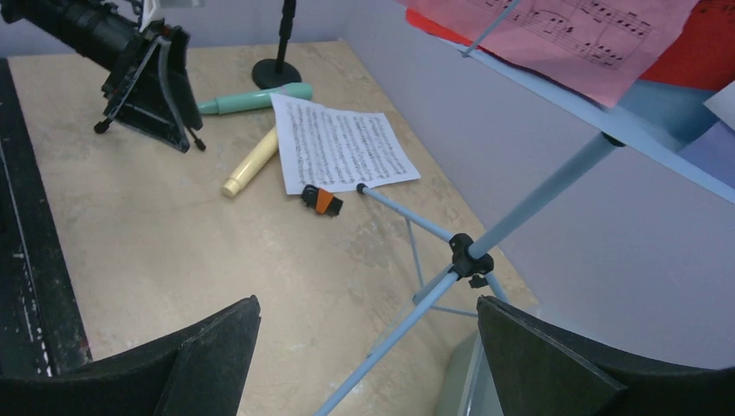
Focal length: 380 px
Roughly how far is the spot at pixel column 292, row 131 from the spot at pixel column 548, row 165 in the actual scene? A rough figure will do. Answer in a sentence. Between the spot at pixel column 292, row 131 and the spot at pixel column 548, row 165, the distance is 48 centimeters.
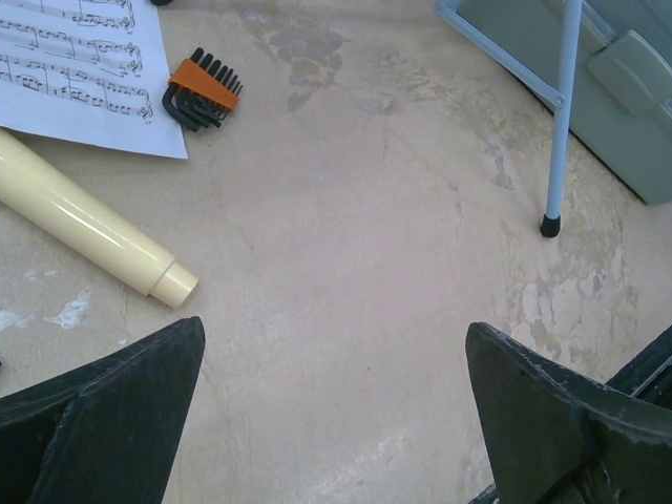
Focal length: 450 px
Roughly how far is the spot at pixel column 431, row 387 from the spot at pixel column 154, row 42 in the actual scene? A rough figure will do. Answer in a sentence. Between the spot at pixel column 431, row 387 and the spot at pixel column 154, row 42, the distance is 36 centimeters.
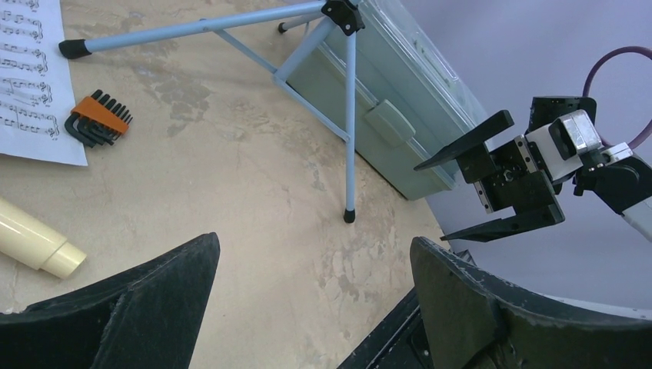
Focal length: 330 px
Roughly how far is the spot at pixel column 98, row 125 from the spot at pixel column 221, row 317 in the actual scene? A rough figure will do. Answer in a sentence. Between the spot at pixel column 98, row 125 and the spot at pixel column 221, row 317, the distance is 25 centimeters.
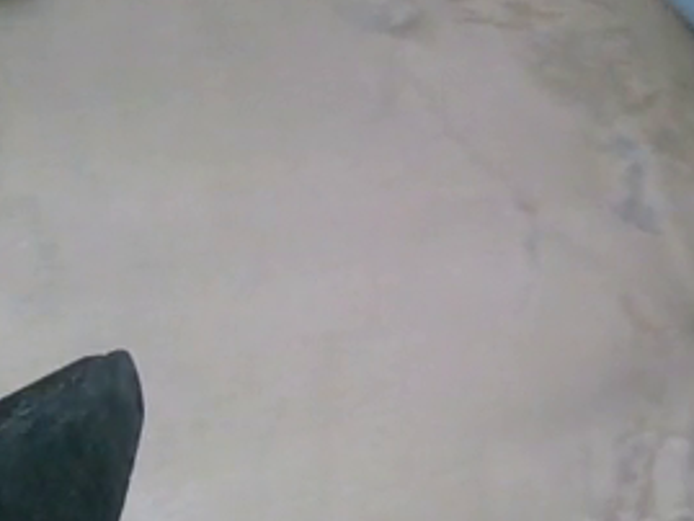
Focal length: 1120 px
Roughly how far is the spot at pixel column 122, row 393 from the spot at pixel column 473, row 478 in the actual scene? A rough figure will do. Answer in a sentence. Between the spot at pixel column 122, row 393 and the spot at pixel column 473, row 478, the distance is 32 centimeters.
